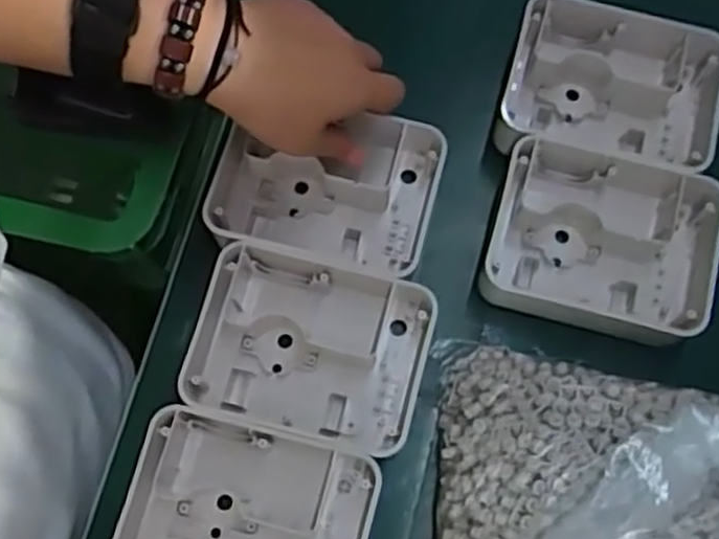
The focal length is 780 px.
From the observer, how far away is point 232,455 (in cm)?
45.4

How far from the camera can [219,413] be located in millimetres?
419

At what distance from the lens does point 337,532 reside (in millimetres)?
434

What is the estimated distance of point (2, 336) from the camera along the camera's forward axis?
0.360 metres

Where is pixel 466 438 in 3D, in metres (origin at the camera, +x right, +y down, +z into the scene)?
(0.058, 0.091, 0.417)

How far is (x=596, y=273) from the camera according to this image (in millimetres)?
474

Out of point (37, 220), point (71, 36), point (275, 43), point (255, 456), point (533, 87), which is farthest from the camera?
point (533, 87)

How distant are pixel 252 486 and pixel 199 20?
10.06 inches

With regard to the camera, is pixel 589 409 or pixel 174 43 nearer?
pixel 174 43

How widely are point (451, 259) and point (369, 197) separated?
0.210 feet

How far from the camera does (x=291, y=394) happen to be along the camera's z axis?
0.457 metres

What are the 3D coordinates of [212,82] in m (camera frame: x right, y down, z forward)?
(-0.066, -0.085, 0.356)

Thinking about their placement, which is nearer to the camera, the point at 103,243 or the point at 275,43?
the point at 275,43

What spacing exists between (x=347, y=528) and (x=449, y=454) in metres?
0.073

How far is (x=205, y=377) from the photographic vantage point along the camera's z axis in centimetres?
43.8

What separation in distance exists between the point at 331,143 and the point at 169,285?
15.9cm

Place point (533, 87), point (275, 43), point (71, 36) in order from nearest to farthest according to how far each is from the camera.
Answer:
point (71, 36), point (275, 43), point (533, 87)

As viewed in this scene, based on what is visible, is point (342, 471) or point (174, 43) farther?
point (342, 471)

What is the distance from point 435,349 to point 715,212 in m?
0.184

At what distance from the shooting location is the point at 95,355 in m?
0.442

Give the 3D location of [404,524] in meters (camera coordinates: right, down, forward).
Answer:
(0.026, 0.146, 0.438)

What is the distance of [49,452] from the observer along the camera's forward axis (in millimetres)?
374

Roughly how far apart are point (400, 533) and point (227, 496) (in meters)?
0.101
